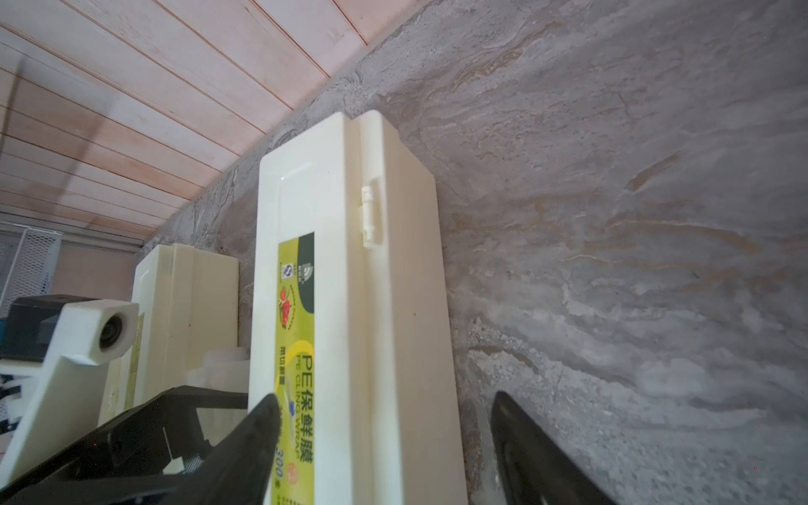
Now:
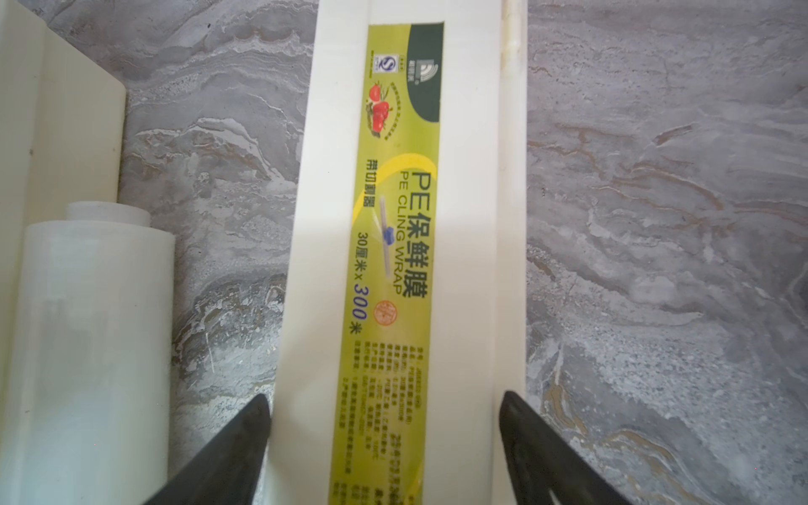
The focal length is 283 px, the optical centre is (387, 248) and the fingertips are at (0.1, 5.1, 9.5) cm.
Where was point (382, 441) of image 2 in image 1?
out of view
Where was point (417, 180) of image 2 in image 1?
[305, 362]
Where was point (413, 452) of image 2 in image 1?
out of view
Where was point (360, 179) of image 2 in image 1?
[277, 362]
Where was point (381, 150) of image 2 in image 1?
[286, 338]
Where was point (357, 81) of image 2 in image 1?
[274, 287]
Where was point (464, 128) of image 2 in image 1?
[326, 318]
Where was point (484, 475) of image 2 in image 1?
out of view
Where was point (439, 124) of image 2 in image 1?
[314, 315]
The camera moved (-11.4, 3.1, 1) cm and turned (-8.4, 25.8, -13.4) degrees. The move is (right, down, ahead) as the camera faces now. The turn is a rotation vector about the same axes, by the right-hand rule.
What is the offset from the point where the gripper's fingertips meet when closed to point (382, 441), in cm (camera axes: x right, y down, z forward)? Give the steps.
In image 1: out of view, so can't triangulate
Depth by eye ~ 8.8 cm
Right of the camera ~ -0.1 cm
Down from the camera ~ 5.6 cm
From the fingertips = (right, down, depth) - fingertips = (-0.1, 5.6, 8.8) - (0.1, 5.1, 9.5) = (-0.2, 0.5, -0.7) cm
Would closing now pinch that exact spot? yes
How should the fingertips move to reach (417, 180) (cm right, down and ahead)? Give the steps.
In image 1: (305, 362)
Lens distortion: small
Without the rotation = (305, 362) rotated by (8.4, -25.8, 13.4) degrees = (114, 298)
Disparity in x = 114 - 417 = -303 px
Pixels from centre = 114 - 387 = -273 px
Depth = (focal length * move right - pixels from centre * move ahead) / disparity = (283 * (-11.4) - (-273) * 1) / (-303) = (-3226.2 - (-273)) / (-303) = -2953.2 / (-303) = 9.7 cm
Right of the camera ~ 1.0 cm
Down from the camera ~ -2.2 cm
From the fingertips = (right, down, depth) - fingertips = (1.0, -2.2, 9.7) - (0.1, 5.1, 9.5) = (0.9, -7.3, 0.2) cm
Would closing now pinch that exact spot? no
